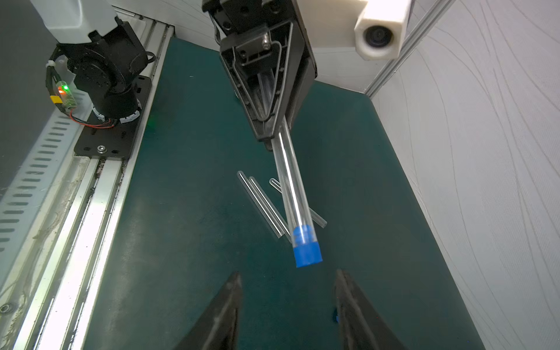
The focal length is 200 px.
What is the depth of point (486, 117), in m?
0.48
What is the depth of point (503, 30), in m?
0.46
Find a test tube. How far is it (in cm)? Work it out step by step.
Pixel: (300, 222)
Endpoints: (279, 124), (309, 264)
Span in pixels = √((309 − 279)² + (264 − 124)²) = 143 px
Physical span ≈ 9.2 cm
Depth = focal length × physical span / span in pixels = 200 × 9.2 / 143 = 12.9 cm
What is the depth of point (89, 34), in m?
0.26
